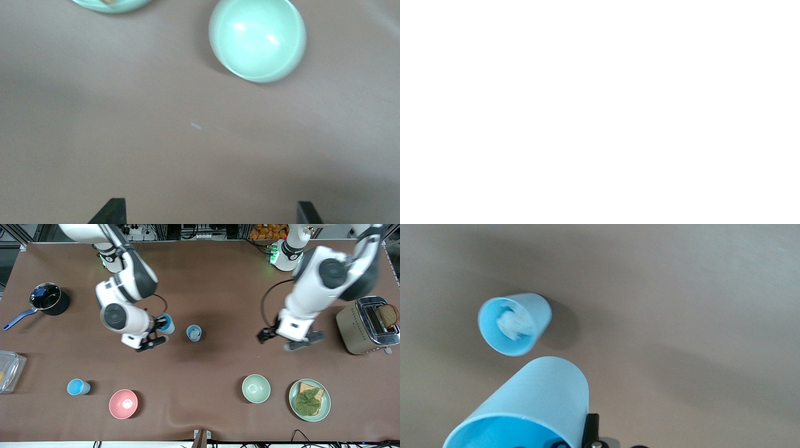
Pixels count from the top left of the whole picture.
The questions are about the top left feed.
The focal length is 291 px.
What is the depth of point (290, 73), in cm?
49.5
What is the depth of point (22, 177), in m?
0.476
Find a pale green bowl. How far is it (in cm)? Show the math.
Position in the image: (257, 33)
Edges: (215, 8), (300, 59)
Span in the image = sqrt((300 - 215)^2 + (59 - 8)^2) = 99 px
Physical span ≈ 16.1 cm
Depth = focal length * physical span / span in the image = 291 * 16.1 / 99 = 47.3 cm
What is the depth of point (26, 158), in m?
0.474
